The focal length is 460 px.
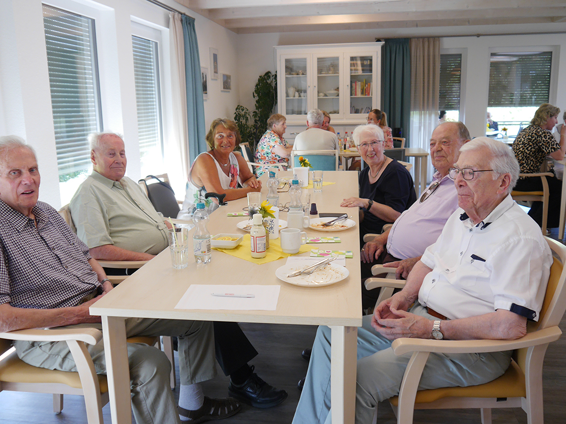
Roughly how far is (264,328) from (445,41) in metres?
6.66

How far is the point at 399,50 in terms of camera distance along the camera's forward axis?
7.54m

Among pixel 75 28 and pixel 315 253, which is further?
pixel 75 28

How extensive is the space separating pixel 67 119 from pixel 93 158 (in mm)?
1688

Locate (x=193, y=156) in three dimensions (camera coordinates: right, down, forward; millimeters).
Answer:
(-1101, -685, 5650)

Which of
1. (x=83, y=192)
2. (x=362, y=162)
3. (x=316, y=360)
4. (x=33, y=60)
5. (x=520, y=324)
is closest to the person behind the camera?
(x=520, y=324)

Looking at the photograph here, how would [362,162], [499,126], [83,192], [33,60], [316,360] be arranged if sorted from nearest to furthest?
[316,360] < [83,192] < [33,60] < [362,162] < [499,126]

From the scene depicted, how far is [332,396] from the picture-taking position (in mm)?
1320

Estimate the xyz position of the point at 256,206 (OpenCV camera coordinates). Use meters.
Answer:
(-0.13, -0.02, 2.27)

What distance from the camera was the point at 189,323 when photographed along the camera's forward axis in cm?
183

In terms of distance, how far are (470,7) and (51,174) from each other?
550cm

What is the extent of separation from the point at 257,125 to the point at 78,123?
4.31 metres

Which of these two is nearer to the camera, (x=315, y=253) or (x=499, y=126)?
(x=315, y=253)

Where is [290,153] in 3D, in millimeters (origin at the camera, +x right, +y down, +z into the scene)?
(86, -667, 5250)

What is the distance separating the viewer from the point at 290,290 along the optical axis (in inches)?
55.6

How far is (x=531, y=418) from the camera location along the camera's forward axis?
4.41ft

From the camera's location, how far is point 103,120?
165 inches

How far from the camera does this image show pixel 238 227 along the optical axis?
2146mm

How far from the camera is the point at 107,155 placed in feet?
7.39

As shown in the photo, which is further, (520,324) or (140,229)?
(140,229)

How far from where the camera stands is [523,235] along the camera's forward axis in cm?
133

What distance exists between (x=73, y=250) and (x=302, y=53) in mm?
6215

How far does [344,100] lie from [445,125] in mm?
5367
